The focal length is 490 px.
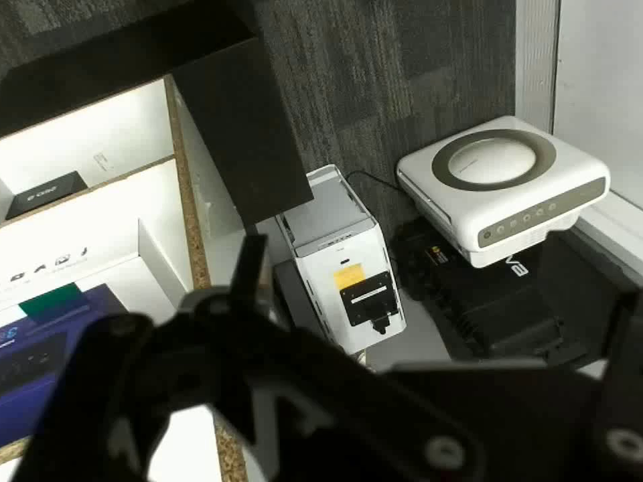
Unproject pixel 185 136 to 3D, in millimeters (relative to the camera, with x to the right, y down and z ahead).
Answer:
(-162, -125, 591)

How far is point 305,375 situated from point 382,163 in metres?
1.482

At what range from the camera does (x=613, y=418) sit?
0.070m

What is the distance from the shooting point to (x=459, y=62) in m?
1.420

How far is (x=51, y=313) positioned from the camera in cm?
47.4

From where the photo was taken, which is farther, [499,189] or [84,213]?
[499,189]

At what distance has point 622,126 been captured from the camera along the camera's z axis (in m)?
1.368

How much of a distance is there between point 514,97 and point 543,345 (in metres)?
0.786

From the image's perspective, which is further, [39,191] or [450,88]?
[450,88]

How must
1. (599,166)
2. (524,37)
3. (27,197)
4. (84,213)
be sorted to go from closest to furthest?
1. (84,213)
2. (27,197)
3. (599,166)
4. (524,37)

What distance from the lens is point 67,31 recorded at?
1110 mm

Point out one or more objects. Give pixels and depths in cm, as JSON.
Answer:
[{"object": "white computer case", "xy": [340, 254], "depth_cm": 119.2}, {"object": "air purifier", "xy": [501, 181], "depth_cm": 127.0}]

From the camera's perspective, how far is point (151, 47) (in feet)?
3.002

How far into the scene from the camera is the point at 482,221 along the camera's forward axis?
1.184 meters

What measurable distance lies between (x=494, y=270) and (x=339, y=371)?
1358mm

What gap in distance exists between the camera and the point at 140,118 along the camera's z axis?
0.768 metres

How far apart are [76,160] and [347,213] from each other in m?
0.661

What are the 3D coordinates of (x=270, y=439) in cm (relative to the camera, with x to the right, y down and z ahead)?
(-1.0, 3.8, 9.5)
